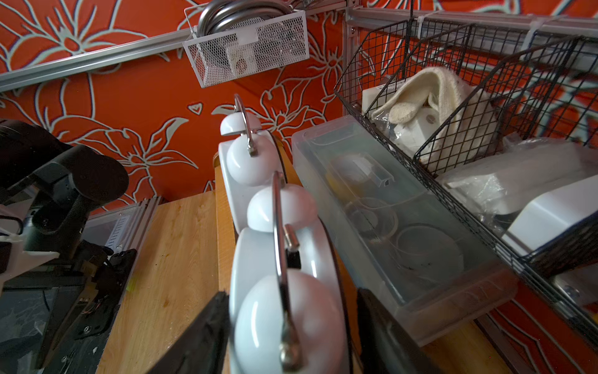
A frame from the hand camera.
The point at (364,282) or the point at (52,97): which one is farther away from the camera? point at (52,97)
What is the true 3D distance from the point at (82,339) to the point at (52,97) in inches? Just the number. 22.0
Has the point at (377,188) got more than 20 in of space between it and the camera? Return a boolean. false
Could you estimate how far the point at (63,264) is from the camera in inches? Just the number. 9.5
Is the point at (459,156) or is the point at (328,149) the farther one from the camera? point at (328,149)
